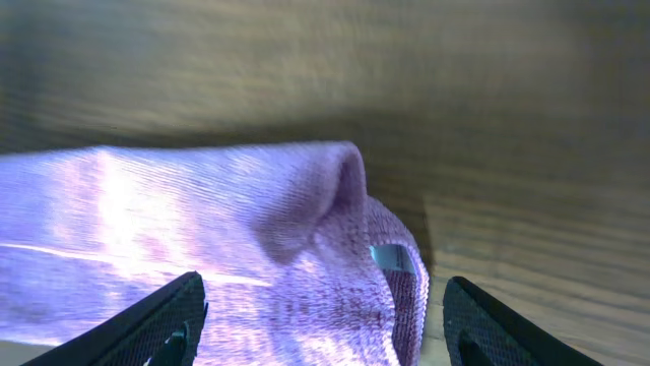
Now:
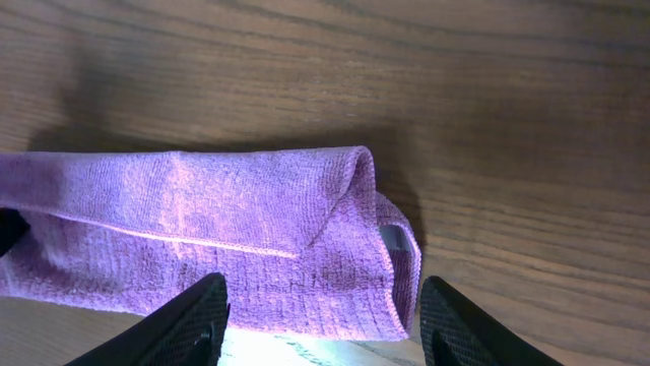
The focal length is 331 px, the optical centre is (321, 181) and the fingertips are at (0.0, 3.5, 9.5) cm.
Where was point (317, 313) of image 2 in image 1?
[295, 356]
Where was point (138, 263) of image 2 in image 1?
[77, 287]
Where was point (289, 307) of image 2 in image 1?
[260, 347]
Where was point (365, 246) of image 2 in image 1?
[355, 275]
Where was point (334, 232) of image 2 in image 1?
[314, 254]
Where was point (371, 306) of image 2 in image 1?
[364, 353]
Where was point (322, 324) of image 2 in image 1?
out of view
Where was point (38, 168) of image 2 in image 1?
out of view
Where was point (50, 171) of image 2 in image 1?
out of view
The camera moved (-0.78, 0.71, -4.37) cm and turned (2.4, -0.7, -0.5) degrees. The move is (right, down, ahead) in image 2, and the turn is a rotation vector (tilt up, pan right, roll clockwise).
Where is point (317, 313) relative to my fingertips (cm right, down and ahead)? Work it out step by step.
Match in image 1: (295, 356)
Lens distortion: small
Corrected for the turn = (295, 356) rotated by (-2.4, 0.7, 0.5) degrees = (297, 374)
Disparity in y = 374 − 313 = 61 px
Pixels from centre = 374 − 181 = 193 px
Depth = (focal length × move down − pixels from centre × move ahead) ÷ disparity = (331 × 0.71 − 193 × (-4.37)) ÷ 61 = (235.01 − (-843.41)) ÷ 61 = 1078.42 ÷ 61 = 17.7 cm
Right of the camera = (x − centre x) × depth ÷ focal length = (317 − 321) × 17.7 ÷ 331 = -0.2 cm
Down from the camera = (y − centre y) × depth ÷ focal length = (313 − 181) × 17.7 ÷ 331 = 7.1 cm
From the fingertips = (right, down, depth) − fingertips = (-0.2, 7.1, 17.7) − (0.0, 3.5, 9.5) = (-0.2, 3.6, 8.2) cm
Between the fingers? no
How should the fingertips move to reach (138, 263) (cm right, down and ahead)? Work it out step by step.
Match in image 1: (77, 287)
Lens distortion: small
Corrected for the turn = (77, 287) rotated by (-2.4, 0.7, 0.5) degrees = (79, 299)
Disparity in x = 79 − 138 = -59 px
Pixels from centre = 79 − 321 = -242 px
Depth = (focal length × move right − pixels from centre × move ahead) ÷ disparity = (331 × (-0.78) − (-242) × (-4.37)) ÷ (-59) = (-258.18 − 1057.54) ÷ (-59) = -1315.72 ÷ (-59) = 22.3 cm
Right of the camera ≈ -12.4 cm
Down from the camera ≈ 5.7 cm
From the fingertips = (right, down, depth) − fingertips = (-12.4, 5.7, 22.3) − (0.0, 3.5, 9.5) = (-12.4, 2.2, 12.8) cm
Between the fingers? no
